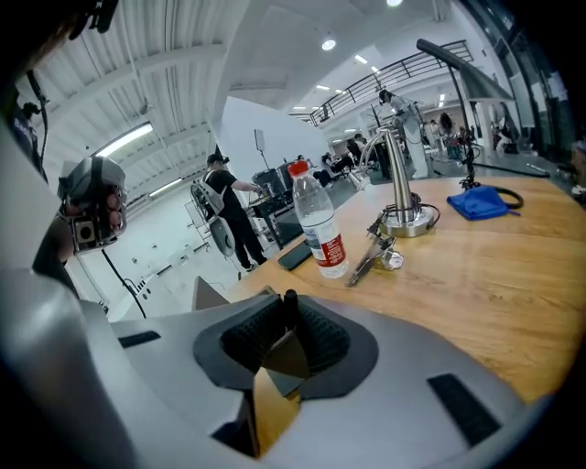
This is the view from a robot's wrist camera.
Question: depth of point (281,260)
Give it in metres. Tell me briefly.
Answer: About 0.40 metres from the camera.

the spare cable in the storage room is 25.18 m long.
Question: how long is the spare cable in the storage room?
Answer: it's 25.18 m long.

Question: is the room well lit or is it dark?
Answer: it's well lit, with bright lights on the ceiling.

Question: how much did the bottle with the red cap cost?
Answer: can't tell from the photo

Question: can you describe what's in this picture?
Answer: a tilted wide-angle view from a gripper shows a wooden table with a plastic bottle, a metal stand and a blue cloth, with people in a big white room behind.

